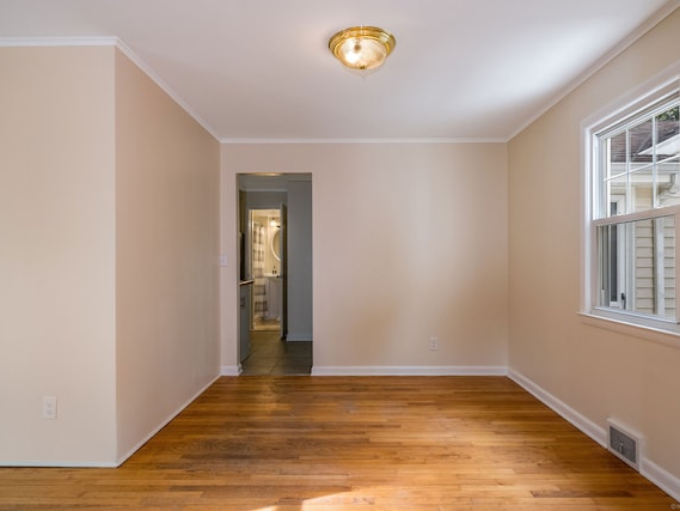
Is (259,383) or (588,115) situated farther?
(259,383)

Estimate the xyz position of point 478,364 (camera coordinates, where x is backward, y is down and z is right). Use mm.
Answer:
(-4070, 1165, 1488)

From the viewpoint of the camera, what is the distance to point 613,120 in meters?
2.38

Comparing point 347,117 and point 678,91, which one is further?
point 347,117

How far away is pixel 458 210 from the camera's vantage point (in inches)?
160

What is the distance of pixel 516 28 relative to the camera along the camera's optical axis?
2.11 m

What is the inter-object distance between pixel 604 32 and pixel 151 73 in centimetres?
283

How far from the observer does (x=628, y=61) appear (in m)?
2.21

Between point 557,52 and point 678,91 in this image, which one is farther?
point 557,52

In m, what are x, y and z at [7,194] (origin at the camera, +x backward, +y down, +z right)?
(-2.26, -0.35, -1.90)

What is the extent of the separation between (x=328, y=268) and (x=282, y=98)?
1.76m

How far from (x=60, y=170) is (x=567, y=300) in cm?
352

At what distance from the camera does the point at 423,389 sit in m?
3.61

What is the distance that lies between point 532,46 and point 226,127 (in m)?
2.72

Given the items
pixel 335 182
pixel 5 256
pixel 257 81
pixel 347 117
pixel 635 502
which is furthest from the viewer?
pixel 335 182

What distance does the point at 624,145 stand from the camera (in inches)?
94.0

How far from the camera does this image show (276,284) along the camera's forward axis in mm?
8209

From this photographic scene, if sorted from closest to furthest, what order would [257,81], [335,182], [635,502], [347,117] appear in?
[635,502] → [257,81] → [347,117] → [335,182]

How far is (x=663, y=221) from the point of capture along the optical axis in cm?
208

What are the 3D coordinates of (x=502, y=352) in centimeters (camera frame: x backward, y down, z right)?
(-407, 104, 175)

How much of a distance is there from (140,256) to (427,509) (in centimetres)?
222

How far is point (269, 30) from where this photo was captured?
2.17 meters

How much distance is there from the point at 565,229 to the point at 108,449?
11.2 feet
